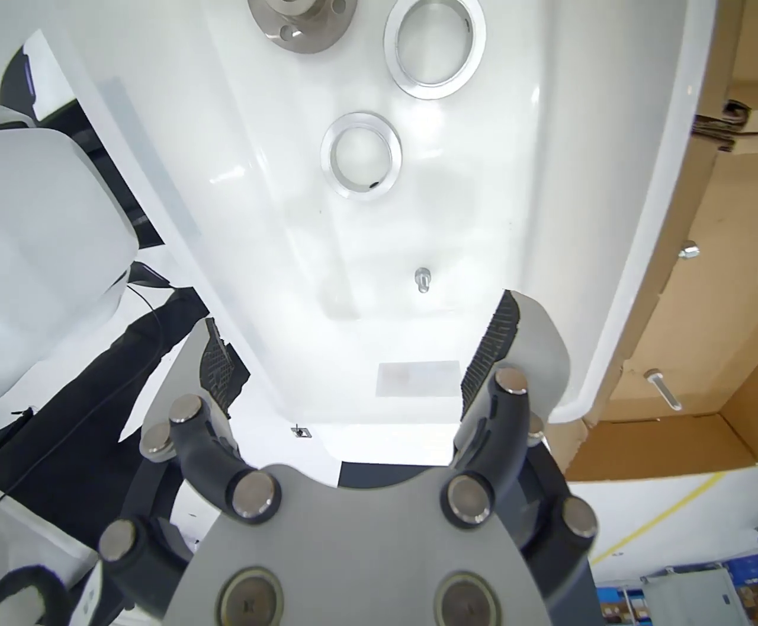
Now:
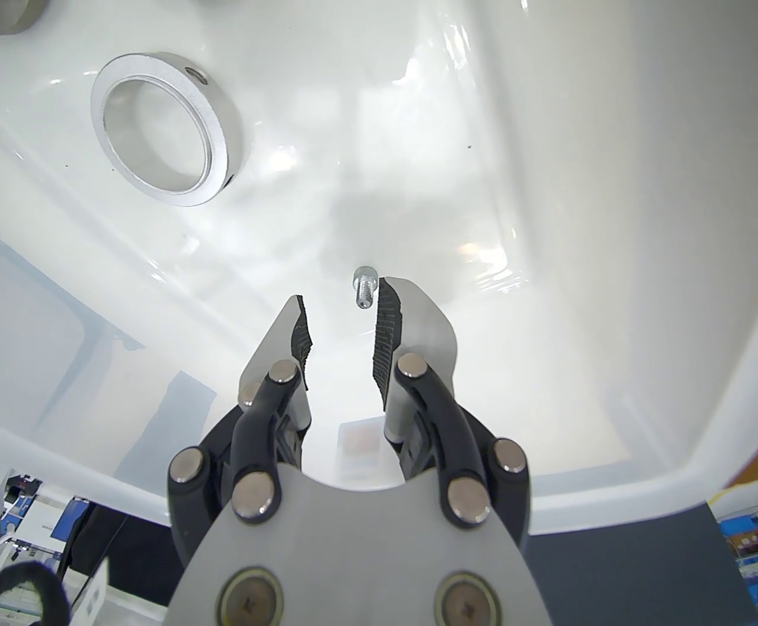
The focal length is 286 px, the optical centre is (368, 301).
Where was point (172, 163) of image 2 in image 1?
[347, 167]
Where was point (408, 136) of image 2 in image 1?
[489, 204]
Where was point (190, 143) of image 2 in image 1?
[367, 161]
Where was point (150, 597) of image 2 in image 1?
[69, 529]
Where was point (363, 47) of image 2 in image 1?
[488, 155]
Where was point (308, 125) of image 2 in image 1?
[440, 179]
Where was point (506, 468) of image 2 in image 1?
on the gripper
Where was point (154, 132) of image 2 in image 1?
[348, 146]
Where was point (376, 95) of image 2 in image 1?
[483, 179]
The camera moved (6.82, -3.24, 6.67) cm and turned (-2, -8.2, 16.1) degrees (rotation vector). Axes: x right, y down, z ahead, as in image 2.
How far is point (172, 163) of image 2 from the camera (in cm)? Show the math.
Same point in image 1: (347, 167)
Lens distortion: small
With the camera's turn undone = (347, 167) rotated by (2, 8.2, -16.1) degrees = (349, 162)
Shift in x = 349 − 172 = 177 px
Pixels from centre = 349 − 368 = -19 px
Depth = (focal length × move right − pixels from centre × move ahead) ÷ shift = (286 × 6.82 − (-19) × 6.67) ÷ 177 = (1950.52 − (-126.73)) ÷ 177 = 2077.25 ÷ 177 = 11.7 cm
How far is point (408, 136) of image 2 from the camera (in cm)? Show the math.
Same point in image 1: (489, 204)
Lens distortion: small
With the camera's turn undone = (489, 204) rotated by (2, 8.2, -16.1) degrees = (505, 147)
Shift in x = 505 − 408 = 97 px
Pixels from centre = 505 − 368 = 137 px
Depth = (focal length × move right − pixels from centre × move ahead) ÷ shift = (286 × 6.82 − 137 × 6.67) ÷ 97 = (1950.52 − 913.79) ÷ 97 = 1036.73 ÷ 97 = 10.7 cm
